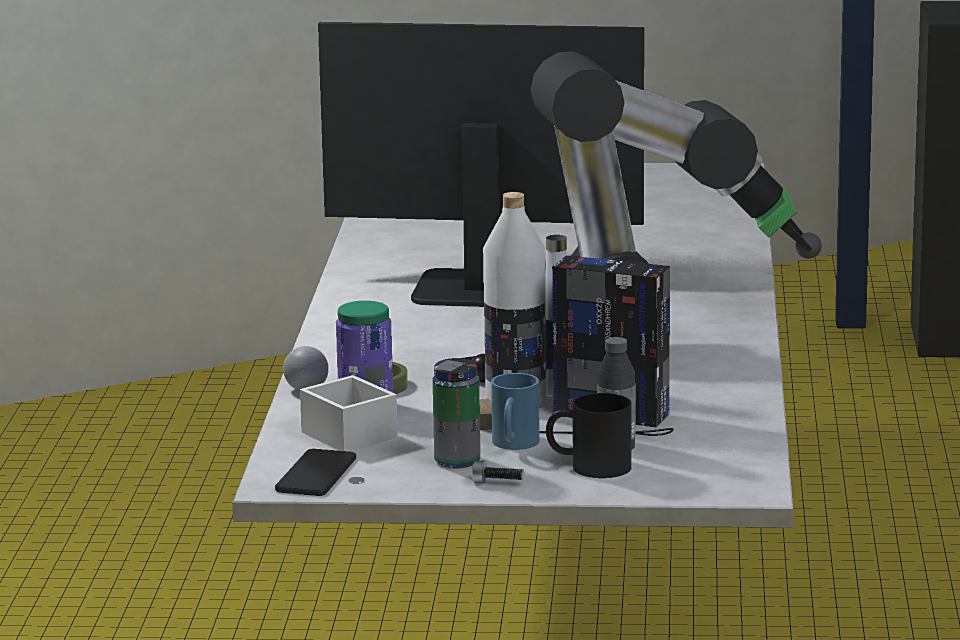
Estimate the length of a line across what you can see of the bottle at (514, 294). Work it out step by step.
True size ≈ 25.9 cm
Opposite edges: (513, 192), (515, 372)
Size in the image = √((515 - 513)² + (372 - 192)²) = 180 px
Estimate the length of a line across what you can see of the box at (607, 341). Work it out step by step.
True size ≈ 16.5 cm
Opposite edges: (553, 341), (669, 341)
Size in the image = 669 - 553 = 116 px
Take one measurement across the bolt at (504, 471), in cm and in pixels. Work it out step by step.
True size ≈ 6.8 cm
Opposite edges: (472, 471), (523, 471)
Size in the image = 523 - 472 = 51 px
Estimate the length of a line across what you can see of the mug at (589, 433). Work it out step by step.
True size ≈ 11.7 cm
Opposite edges: (589, 394), (589, 476)
Size in the image = 476 - 394 = 82 px
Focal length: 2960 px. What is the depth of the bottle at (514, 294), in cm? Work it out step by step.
Distance = focal length · true size / size in the image = 2960 · 25.9 / 180 = 425.9 cm
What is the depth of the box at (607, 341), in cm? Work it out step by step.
Distance = focal length · true size / size in the image = 2960 · 16.5 / 116 = 421.0 cm
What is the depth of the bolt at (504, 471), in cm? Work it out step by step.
Distance = focal length · true size / size in the image = 2960 · 6.8 / 51 = 394.7 cm
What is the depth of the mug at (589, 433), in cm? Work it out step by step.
Distance = focal length · true size / size in the image = 2960 · 11.7 / 82 = 422.3 cm
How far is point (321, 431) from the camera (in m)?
4.126
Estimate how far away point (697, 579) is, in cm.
574.2
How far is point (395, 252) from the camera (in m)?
4.979
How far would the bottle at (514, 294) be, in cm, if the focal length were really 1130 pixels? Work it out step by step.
Distance = focal length · true size / size in the image = 1130 · 25.9 / 180 = 162.6 cm
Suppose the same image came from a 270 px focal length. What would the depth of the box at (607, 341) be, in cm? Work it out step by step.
Distance = focal length · true size / size in the image = 270 · 16.5 / 116 = 38.4 cm
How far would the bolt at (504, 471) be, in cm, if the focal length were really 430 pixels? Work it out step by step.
Distance = focal length · true size / size in the image = 430 · 6.8 / 51 = 57.3 cm
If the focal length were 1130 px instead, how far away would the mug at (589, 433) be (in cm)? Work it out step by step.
Distance = focal length · true size / size in the image = 1130 · 11.7 / 82 = 161.2 cm
